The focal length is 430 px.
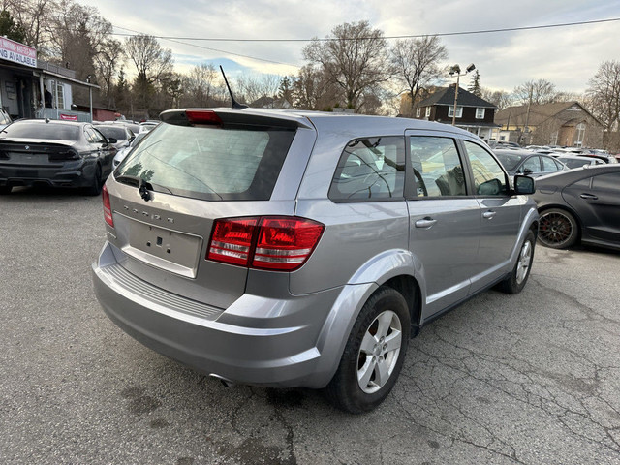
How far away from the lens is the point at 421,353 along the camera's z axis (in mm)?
3307

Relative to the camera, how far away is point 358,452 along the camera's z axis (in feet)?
7.24

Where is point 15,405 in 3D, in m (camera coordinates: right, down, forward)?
(-1.63, 0.96, 2.39)

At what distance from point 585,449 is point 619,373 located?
45.7 inches

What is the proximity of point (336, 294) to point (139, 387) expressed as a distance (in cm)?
141

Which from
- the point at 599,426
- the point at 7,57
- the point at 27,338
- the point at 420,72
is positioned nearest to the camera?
the point at 599,426

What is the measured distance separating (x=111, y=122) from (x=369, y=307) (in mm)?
17571

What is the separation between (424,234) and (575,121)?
85.0 meters

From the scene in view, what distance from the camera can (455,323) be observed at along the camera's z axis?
3926mm

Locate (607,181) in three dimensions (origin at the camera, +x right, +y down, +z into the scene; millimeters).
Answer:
(4555, -778, 6602)

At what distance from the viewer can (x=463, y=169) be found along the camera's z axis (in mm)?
3404

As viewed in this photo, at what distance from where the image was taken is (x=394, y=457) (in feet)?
7.18

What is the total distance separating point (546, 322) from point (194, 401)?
3.28 m

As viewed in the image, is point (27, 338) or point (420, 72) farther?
point (420, 72)

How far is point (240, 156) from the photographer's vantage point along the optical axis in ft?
7.28

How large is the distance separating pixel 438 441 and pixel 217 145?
2.00 m

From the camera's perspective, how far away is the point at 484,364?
319 cm

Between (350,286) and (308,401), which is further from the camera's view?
(308,401)

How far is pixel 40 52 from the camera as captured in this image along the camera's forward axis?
4644 centimetres

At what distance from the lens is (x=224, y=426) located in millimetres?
2334

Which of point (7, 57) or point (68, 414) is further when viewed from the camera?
point (7, 57)

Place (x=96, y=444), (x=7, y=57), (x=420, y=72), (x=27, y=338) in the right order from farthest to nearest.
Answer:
(x=420, y=72) → (x=7, y=57) → (x=27, y=338) → (x=96, y=444)

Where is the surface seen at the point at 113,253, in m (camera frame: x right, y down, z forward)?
(-1.25, 0.13, 2.75)
